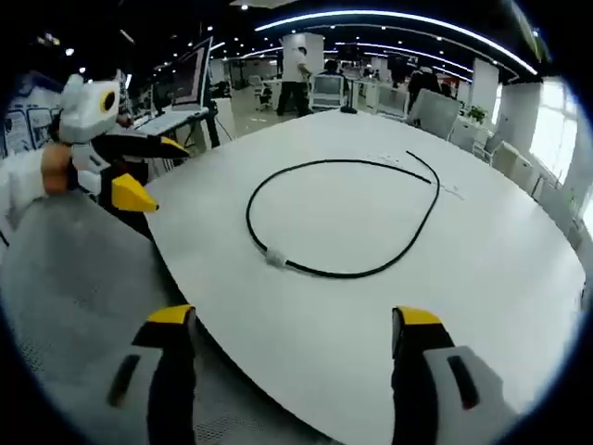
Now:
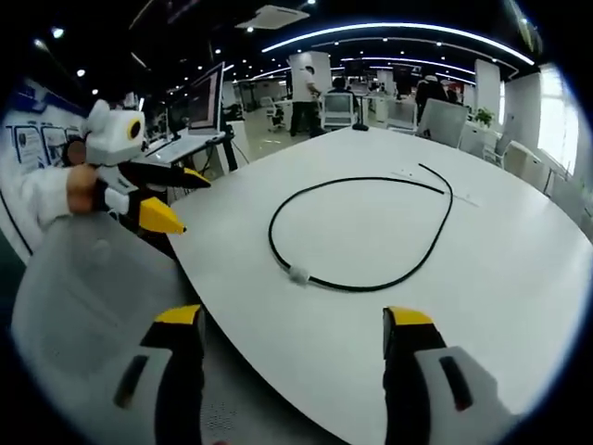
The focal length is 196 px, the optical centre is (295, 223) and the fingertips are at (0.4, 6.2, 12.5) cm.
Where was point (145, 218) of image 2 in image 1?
[117, 197]
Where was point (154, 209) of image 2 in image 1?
[126, 188]
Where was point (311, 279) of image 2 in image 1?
[287, 263]
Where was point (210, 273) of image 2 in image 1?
[186, 254]
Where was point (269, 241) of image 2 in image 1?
[246, 221]
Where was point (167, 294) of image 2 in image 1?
[143, 276]
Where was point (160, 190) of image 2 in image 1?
[137, 161]
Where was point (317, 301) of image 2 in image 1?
[295, 287]
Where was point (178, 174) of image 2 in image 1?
[155, 145]
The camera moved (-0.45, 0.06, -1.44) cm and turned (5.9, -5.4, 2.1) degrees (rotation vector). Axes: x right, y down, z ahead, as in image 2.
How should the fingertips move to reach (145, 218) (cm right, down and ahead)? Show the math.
Match in image 1: (117, 197)
Lens distortion: too large to triangulate
Depth ≈ 14.9 cm
Right of the camera ≈ -14.7 cm
Down from the camera ≈ -0.5 cm
From the fingertips = (right, down, depth) − fingertips = (-14.7, -0.5, 14.9) − (0.4, 6.2, 12.5) = (-15.1, -6.7, 2.4) cm
Would closing now pinch that exact spot? no
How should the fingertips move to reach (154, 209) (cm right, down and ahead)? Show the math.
Match in image 1: (126, 188)
Lens distortion: too large to triangulate
Depth ≈ 14.9 cm
Right of the camera ≈ -13.3 cm
Down from the camera ≈ -1.3 cm
From the fingertips = (right, down, depth) − fingertips = (-13.3, -1.3, 14.9) − (0.4, 6.2, 12.5) = (-13.7, -7.5, 2.4) cm
Would closing now pinch that exact spot? no
